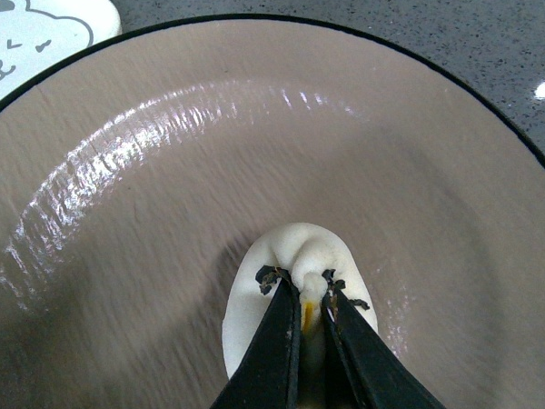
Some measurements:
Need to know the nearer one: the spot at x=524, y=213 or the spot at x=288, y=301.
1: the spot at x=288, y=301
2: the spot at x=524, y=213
1: the spot at x=288, y=301
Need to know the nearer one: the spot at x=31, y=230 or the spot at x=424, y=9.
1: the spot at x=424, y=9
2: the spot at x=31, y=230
2: the spot at x=31, y=230
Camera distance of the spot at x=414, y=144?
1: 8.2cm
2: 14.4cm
2: 14.4cm
